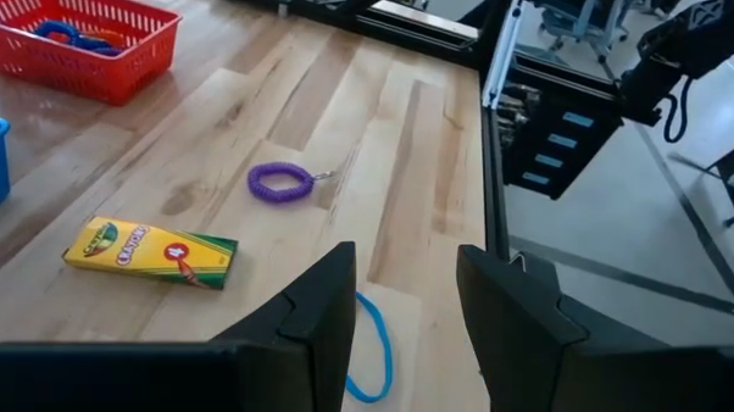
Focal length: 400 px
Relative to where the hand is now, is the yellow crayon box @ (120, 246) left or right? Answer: Left
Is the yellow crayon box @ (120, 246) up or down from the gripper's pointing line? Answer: Down
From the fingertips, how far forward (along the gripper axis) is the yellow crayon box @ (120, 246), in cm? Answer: Around 13.0 centimetres
